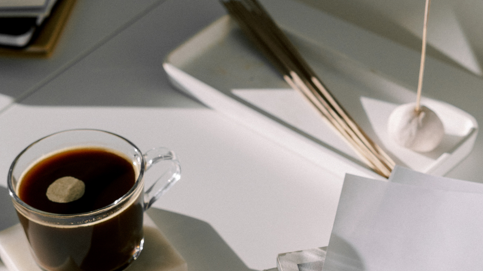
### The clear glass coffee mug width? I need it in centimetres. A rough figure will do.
10 cm

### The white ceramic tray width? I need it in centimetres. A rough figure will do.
11 cm

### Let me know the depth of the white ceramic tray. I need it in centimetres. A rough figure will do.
98 cm

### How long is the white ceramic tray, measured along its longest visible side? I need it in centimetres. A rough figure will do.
26 cm

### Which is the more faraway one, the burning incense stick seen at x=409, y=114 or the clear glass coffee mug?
the burning incense stick

